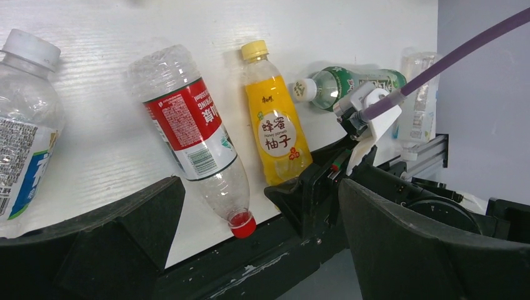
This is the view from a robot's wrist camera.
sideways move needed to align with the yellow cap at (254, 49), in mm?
14 mm left

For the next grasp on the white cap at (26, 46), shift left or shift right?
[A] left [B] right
[A] left

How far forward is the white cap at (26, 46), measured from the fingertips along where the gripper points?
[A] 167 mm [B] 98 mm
[B] 98 mm

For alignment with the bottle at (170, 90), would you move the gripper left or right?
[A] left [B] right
[A] left

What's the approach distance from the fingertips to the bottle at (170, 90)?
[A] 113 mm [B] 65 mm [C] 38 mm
[A] 113 mm

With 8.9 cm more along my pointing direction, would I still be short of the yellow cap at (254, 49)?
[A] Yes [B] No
[A] Yes

